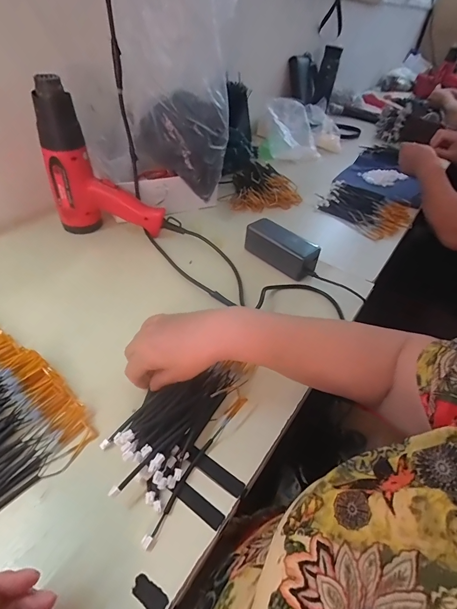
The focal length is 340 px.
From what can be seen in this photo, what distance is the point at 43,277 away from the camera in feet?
1.82

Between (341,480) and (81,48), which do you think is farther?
(81,48)

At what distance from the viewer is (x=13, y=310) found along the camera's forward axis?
1.593 ft

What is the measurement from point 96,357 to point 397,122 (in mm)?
1266

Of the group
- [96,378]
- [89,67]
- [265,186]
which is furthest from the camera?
[265,186]

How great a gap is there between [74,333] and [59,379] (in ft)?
0.31

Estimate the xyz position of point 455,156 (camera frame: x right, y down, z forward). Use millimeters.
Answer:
(587, -383, 874)

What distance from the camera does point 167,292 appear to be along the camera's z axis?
538 mm

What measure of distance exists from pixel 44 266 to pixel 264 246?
0.38 metres

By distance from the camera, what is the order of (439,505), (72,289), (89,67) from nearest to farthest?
(439,505) < (72,289) < (89,67)

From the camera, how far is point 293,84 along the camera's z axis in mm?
1273

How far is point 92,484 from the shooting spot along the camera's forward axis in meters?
0.32

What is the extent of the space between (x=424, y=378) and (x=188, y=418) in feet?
0.74

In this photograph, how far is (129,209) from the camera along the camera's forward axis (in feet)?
1.95

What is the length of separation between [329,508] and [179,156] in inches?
23.04

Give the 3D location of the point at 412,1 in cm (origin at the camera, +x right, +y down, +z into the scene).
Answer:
(94.9, -156.6, 174.2)

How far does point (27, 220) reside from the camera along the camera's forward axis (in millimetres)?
626

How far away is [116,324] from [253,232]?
0.922 ft

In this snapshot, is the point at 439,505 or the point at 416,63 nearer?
the point at 439,505

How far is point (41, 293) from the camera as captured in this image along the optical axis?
20.66 inches

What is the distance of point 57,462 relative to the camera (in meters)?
0.33

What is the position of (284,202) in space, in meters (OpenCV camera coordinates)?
(0.129, -0.235, 0.778)
